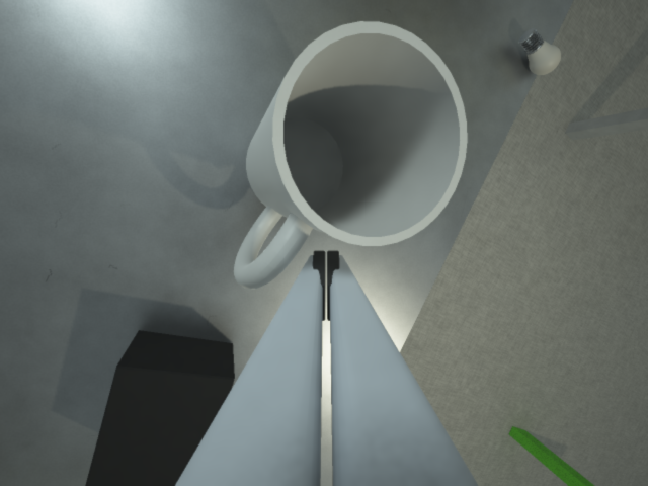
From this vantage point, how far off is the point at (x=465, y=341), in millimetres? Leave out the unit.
1400

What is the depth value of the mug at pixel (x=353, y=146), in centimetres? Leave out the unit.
18.1

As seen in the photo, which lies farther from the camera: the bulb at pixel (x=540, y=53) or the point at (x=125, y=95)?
bulb at pixel (x=540, y=53)

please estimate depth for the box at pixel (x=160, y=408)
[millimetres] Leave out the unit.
156

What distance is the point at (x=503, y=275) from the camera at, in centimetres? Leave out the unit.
140.8

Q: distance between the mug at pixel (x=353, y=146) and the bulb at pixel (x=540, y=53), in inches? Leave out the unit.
6.7

